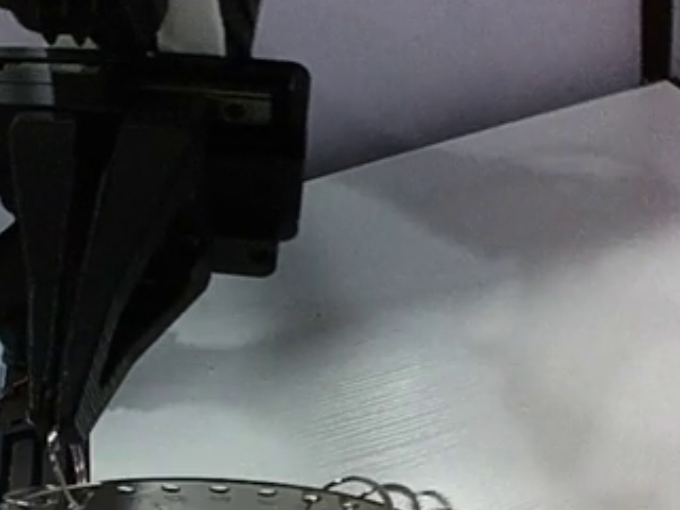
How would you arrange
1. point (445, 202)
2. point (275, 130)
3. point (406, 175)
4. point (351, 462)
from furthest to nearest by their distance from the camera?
point (406, 175) → point (445, 202) → point (351, 462) → point (275, 130)

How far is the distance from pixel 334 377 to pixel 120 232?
40.6 cm

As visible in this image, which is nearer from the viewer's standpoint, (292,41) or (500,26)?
(292,41)

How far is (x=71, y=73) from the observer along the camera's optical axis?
0.609ft

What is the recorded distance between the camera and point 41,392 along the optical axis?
0.156 meters

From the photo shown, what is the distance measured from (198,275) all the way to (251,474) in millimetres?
320

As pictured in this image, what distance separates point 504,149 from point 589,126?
0.351 feet

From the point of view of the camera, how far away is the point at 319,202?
0.744 meters

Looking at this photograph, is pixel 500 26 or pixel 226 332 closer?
pixel 226 332

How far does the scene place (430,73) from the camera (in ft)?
2.652

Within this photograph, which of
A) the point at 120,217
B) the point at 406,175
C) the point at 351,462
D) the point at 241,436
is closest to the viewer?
the point at 120,217

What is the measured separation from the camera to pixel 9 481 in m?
0.515

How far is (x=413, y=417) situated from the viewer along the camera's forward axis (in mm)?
512

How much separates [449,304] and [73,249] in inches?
18.06

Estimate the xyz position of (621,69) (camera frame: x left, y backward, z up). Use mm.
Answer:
(-371, -884, 238)

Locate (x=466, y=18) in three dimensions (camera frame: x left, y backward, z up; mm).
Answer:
(-146, -782, 264)

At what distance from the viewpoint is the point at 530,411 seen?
49.7 cm

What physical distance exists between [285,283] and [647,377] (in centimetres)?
32.1

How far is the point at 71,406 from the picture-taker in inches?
6.18

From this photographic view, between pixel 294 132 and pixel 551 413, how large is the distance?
1.202 ft

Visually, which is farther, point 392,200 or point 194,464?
point 392,200

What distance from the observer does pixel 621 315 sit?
55.3cm

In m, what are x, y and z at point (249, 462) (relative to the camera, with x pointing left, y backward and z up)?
(0.063, -0.504, -0.148)
